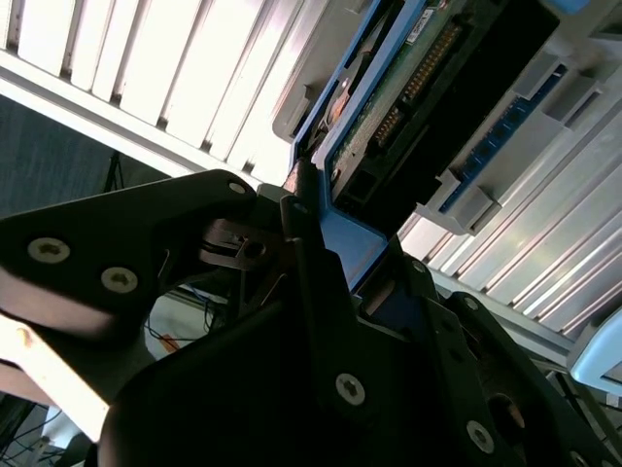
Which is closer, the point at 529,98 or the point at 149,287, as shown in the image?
the point at 149,287

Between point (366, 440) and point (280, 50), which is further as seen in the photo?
point (280, 50)

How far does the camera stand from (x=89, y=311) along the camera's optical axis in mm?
63

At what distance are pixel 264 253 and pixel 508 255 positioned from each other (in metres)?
0.347

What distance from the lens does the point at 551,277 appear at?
397mm

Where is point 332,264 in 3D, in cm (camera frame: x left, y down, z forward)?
(-0.6, 0.8, 9.4)

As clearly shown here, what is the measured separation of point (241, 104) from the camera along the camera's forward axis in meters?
0.312

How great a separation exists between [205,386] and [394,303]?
0.070 metres

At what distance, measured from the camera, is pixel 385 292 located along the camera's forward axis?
12.5 centimetres

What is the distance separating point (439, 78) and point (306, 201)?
2.08 inches

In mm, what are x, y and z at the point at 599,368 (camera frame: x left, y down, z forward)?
(-310, 147, 408)

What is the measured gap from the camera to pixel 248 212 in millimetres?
110

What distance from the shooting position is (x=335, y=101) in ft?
0.681

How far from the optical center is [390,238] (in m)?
0.133

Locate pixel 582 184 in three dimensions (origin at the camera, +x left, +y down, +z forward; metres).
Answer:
(-0.246, -0.042, 0.343)

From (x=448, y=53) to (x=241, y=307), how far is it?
0.293 ft

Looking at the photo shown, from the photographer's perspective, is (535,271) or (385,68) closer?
(385,68)

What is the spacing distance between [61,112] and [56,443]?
6.609ft

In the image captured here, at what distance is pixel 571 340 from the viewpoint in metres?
0.447

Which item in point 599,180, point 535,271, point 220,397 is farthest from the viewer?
point 535,271

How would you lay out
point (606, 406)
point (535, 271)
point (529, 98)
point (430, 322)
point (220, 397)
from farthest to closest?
point (606, 406)
point (535, 271)
point (529, 98)
point (430, 322)
point (220, 397)

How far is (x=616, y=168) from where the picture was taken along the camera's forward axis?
33.5 cm

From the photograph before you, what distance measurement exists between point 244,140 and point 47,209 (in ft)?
0.865
